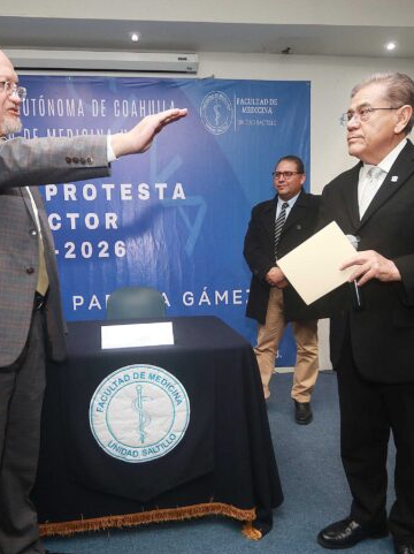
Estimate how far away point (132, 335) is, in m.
1.792
